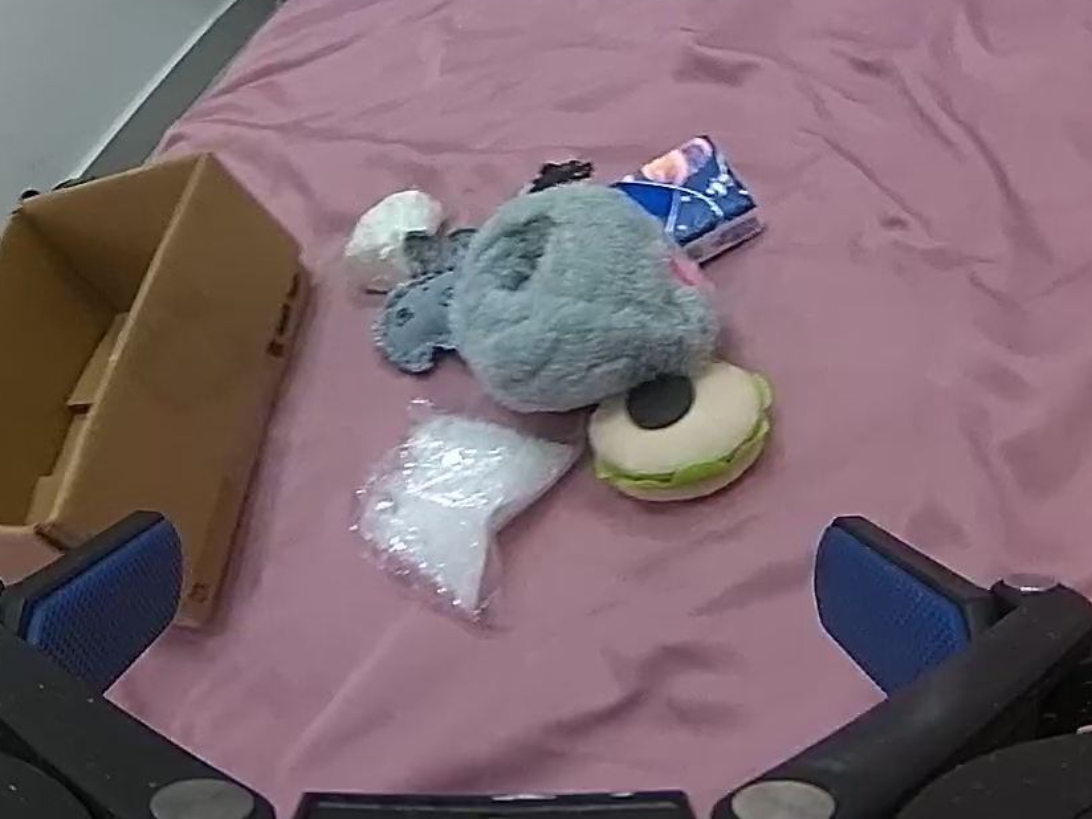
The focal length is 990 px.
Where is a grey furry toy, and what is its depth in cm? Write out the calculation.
Position in the image: (574, 302)
Opposite edges: (452, 336), (680, 258)
Span in the image = sqrt((680 - 452)^2 + (336 - 258)^2) = 241 px
Real span ≈ 8.7 cm
Depth = focal length * real span / span in the image = 990 * 8.7 / 241 = 35.7 cm
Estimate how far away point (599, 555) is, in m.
0.33
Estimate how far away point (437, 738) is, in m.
0.31
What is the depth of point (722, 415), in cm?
32.2
